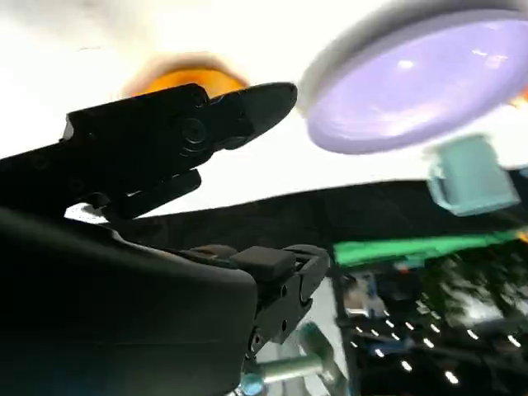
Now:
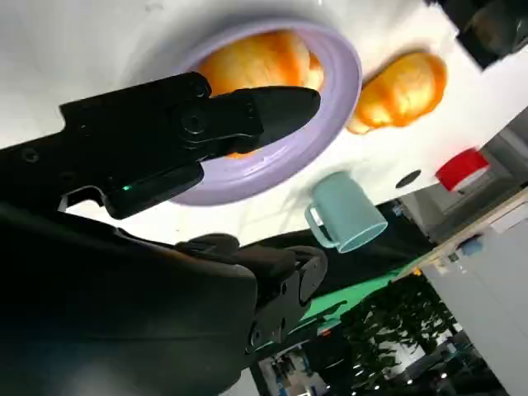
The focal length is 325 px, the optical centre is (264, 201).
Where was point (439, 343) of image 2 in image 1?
[524, 313]
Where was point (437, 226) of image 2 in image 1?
out of view
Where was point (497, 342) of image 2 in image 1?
out of view
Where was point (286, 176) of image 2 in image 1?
[424, 137]
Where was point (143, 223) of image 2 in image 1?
[285, 155]
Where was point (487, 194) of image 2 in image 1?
out of view
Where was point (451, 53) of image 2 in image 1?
out of view
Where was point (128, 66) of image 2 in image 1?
[324, 44]
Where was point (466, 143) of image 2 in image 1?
out of view
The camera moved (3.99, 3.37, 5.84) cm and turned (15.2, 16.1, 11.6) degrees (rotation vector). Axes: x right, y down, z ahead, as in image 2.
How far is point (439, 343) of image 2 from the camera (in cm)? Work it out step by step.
Same point in image 1: (524, 313)
Lens distortion: small
Without the rotation = (524, 313) rotated by (-15.2, -16.1, -11.6) degrees = (440, 346)
Disparity in y = 346 - 343 = 3 px, too small to triangulate
Depth by eye ~ 387.7 cm
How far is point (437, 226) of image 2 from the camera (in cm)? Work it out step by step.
Same point in image 1: out of view, so can't triangulate
Depth by eye ~ 195.6 cm
